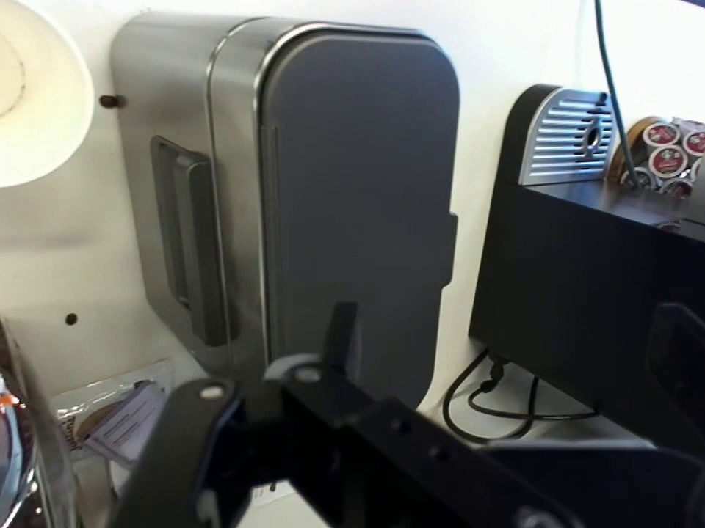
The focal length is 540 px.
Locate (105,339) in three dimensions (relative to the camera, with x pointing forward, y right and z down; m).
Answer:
(0.443, -0.192, 0.059)

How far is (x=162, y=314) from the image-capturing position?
423 millimetres

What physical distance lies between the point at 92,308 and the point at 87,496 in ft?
0.526

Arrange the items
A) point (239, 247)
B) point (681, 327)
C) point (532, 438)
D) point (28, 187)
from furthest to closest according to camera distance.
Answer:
1. point (532, 438)
2. point (28, 187)
3. point (239, 247)
4. point (681, 327)

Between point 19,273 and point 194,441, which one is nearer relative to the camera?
point 194,441

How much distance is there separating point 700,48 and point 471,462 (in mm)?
1002

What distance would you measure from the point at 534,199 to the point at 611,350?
194mm

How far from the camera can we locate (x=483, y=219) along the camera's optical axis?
0.678m

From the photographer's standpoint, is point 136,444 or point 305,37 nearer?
point 305,37

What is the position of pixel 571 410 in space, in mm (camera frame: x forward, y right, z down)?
(764, 322, 215)

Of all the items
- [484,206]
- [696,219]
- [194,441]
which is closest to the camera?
[194,441]

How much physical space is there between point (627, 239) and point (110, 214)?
480mm

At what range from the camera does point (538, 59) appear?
62.4 centimetres

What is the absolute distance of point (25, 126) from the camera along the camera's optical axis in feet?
1.067

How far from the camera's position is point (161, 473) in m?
0.089

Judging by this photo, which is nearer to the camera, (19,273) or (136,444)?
(19,273)

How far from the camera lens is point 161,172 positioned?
0.327 m

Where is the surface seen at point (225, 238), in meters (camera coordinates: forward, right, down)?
(0.282, -0.064, -0.013)

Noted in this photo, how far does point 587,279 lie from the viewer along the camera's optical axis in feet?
1.920

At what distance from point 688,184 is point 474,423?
0.457m

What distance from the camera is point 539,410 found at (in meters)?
0.796

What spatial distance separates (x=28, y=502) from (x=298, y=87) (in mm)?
242

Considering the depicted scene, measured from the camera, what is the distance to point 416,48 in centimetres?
25.4
